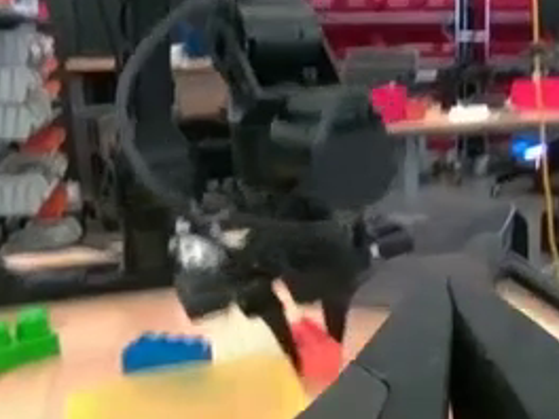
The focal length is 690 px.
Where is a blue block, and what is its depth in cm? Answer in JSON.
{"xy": [164, 350], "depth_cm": 53.3}
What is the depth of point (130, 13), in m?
0.622
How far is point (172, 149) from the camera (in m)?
0.671
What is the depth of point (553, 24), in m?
3.895
